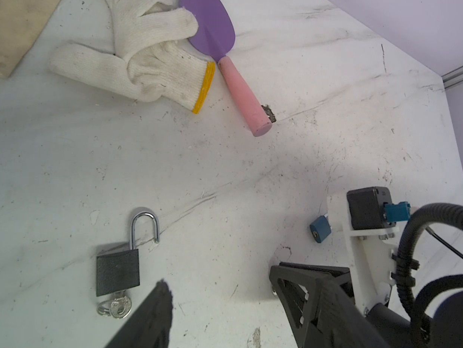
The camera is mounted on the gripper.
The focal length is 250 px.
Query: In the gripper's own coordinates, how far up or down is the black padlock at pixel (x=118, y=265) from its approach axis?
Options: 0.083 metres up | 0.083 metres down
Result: 0.083 metres down
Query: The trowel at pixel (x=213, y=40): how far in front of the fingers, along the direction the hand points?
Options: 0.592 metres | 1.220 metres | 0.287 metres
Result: 0.287 metres
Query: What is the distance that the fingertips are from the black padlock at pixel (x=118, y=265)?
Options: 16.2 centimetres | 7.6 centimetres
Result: 16.2 centimetres
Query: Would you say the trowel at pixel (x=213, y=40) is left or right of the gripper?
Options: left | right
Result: left
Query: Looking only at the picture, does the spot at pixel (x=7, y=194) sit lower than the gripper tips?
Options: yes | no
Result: no
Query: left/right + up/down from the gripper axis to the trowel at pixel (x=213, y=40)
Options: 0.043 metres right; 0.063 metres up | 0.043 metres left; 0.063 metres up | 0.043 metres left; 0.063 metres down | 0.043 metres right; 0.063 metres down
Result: 0.043 metres left; 0.063 metres up
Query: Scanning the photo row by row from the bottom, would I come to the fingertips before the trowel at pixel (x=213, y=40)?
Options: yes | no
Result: yes
